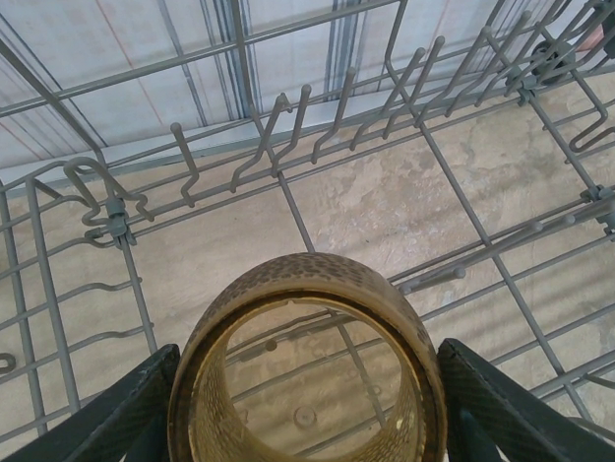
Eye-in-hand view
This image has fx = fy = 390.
Query: How much distance separates the camera from the spot at x=134, y=299? In cm, please. Just the number.
Result: 26.6
Query: How far is the spot at x=20, y=190 from me, looking through this camera? In cm, please. Just the number.
Result: 28.0
Query: I'd like to know the distance between the spot at x=372, y=200 and the spot at x=20, y=190. In cm, please. Just the number.
Result: 26.5
Query: The spot at x=20, y=293 nearer to the lens than the spot at x=279, y=65? Yes or no?
Result: Yes.
